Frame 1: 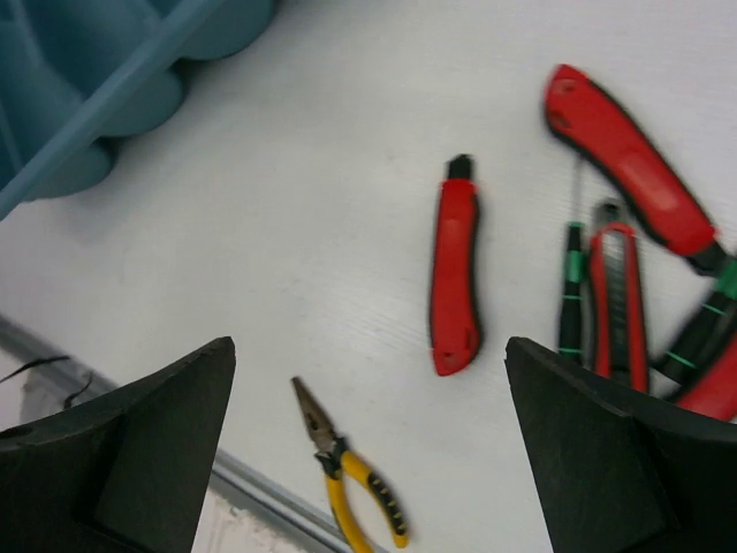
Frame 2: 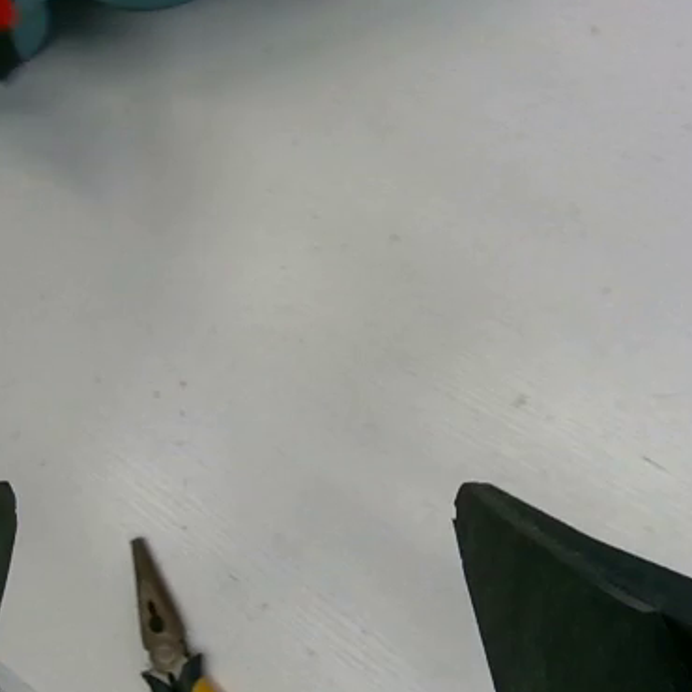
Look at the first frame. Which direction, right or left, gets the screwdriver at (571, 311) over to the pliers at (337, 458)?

left

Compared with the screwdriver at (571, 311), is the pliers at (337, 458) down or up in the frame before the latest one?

down

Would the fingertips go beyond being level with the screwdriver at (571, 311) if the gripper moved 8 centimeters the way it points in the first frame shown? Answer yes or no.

no

